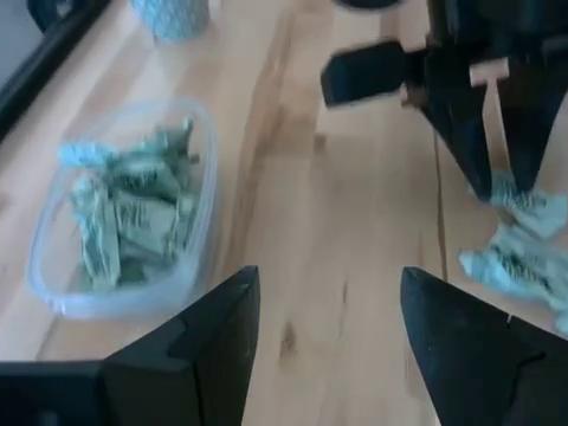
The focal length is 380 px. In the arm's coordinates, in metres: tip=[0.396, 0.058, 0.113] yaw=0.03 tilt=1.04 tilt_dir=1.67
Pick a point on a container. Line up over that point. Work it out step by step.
Container: pixel (160, 295)
Going straight down, the gripper lands at: (342, 386)
Offset right in the image: about -0.089 m
Offset up in the image: about 0.038 m
Image right, in the arm's axes = (cos(yaw), sin(yaw)) = (cos(0.03), sin(0.03)) = (1.000, 0.030)
Image up, in the arm's axes = (-sin(yaw), cos(yaw)) = (-0.030, 1.000)
Move = offset right * image right + offset up * image up = -0.089 * (1.000, 0.030) + 0.038 * (-0.030, 1.000) = (-0.090, 0.035) m
Goal = tip + move = (0.396, 0.058) + (-0.090, 0.035) = (0.306, 0.093) m
Distance to move = sqrt((-0.090)^2 + 0.035^2) = 0.097 m
Lined up already (within 0.02 m)? 0.097 >= 0.02, so no
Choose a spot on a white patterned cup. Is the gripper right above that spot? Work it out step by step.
White patterned cup: pixel (176, 18)
Going straight down, the gripper lands at: (342, 386)
Offset right in the image: about -0.131 m
Offset up in the image: about 0.321 m
Image right, in the arm's axes = (cos(yaw), sin(yaw)) = (cos(0.03), sin(0.03)) = (1.000, 0.030)
Image up, in the arm's axes = (-sin(yaw), cos(yaw)) = (-0.030, 1.000)
Move = offset right * image right + offset up * image up = -0.131 * (1.000, 0.030) + 0.321 * (-0.030, 1.000) = (-0.141, 0.317) m
Goal = tip + move = (0.396, 0.058) + (-0.141, 0.317) = (0.255, 0.375) m
Distance to move = sqrt((-0.141)^2 + 0.317^2) = 0.347 m
Lined up (within 0.02 m)? 0.347 >= 0.02, so no
